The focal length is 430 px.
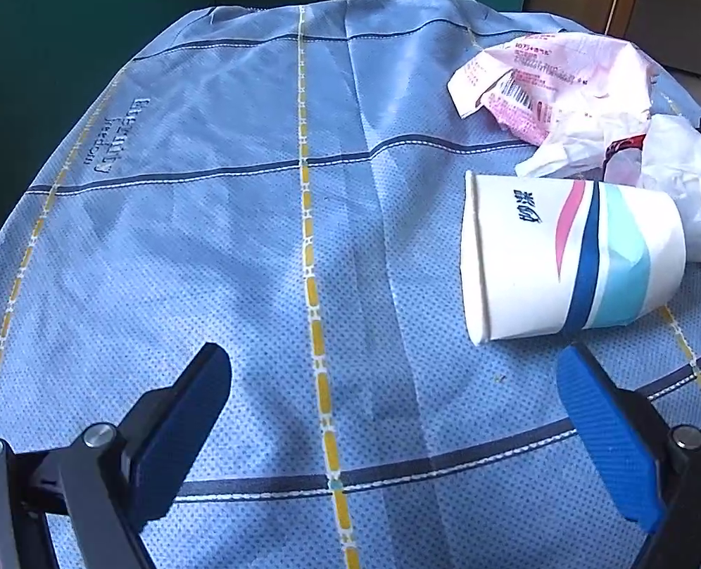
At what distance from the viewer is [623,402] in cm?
8.0

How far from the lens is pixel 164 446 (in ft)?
0.27

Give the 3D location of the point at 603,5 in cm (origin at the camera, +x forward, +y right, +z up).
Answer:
(87.6, 70.6, 77.2)

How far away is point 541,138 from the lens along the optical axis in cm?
21.6

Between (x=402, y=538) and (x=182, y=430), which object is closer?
(x=182, y=430)

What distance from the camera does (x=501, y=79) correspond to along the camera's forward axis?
21.0 centimetres

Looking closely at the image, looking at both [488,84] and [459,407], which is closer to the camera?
[459,407]

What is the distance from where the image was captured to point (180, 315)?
16.6 centimetres

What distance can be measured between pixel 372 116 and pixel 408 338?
0.490ft

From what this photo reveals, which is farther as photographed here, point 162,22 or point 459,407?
point 162,22

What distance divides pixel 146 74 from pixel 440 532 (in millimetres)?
350

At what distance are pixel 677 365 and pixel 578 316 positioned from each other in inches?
2.46

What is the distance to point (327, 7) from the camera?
329 mm

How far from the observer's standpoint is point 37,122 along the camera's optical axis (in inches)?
22.78

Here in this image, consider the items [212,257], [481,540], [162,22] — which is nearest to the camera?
[481,540]

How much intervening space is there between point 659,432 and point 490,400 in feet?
0.26

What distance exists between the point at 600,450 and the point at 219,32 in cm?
38.6

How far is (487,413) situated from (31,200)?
0.847ft

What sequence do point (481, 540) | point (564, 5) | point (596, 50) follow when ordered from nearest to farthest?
point (481, 540), point (596, 50), point (564, 5)

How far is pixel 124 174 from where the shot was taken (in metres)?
0.22

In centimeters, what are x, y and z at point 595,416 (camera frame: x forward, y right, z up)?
(8.8, 5.7, -3.3)

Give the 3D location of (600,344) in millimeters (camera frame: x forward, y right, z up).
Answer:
(154, 100, -27)

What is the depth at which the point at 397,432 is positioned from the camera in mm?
139
